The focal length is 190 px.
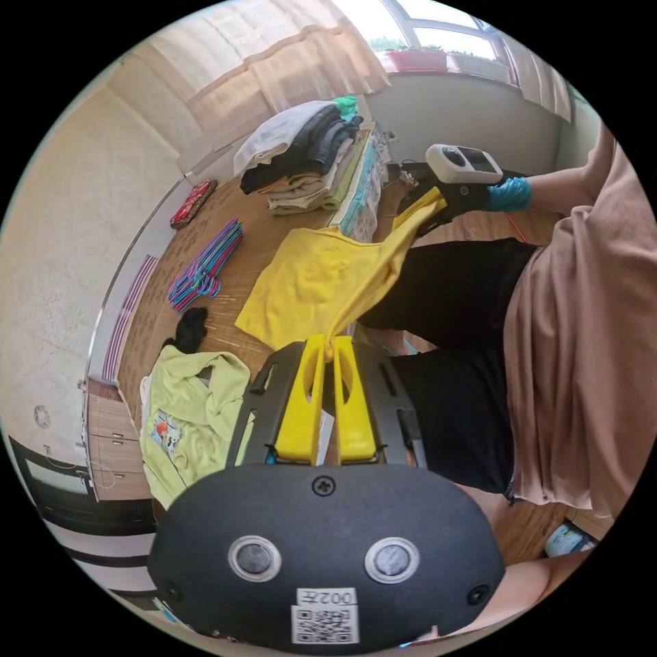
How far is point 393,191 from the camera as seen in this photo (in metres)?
1.241

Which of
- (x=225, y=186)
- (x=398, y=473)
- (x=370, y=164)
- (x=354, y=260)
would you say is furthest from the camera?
(x=225, y=186)

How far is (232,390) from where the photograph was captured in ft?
1.286

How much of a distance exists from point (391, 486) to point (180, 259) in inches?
62.32

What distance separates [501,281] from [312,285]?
0.386 m

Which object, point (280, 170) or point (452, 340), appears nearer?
point (452, 340)

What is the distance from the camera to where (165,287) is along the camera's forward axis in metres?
0.990

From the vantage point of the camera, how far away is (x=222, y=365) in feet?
1.416

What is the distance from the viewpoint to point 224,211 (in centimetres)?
102.1

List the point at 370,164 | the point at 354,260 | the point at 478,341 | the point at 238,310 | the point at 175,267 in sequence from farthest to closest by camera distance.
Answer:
the point at 175,267
the point at 370,164
the point at 238,310
the point at 354,260
the point at 478,341

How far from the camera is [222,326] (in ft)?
1.857

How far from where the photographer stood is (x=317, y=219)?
0.581 meters

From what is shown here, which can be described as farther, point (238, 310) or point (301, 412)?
point (238, 310)

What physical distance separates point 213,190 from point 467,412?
2.421 meters

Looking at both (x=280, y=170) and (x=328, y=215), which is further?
(x=328, y=215)

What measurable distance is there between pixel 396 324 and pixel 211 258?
0.698 metres

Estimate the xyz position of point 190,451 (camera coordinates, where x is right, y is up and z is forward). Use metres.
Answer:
(-0.407, -0.336, 0.402)

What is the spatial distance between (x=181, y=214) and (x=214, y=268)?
147.2 cm

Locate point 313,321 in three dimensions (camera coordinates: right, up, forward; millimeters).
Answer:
(-41, 27, 417)

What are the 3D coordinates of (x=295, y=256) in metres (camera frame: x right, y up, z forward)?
(-0.104, 0.216, 0.516)

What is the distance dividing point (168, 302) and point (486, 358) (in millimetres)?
1377

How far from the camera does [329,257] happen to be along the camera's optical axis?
1.536 ft

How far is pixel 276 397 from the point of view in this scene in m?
0.078
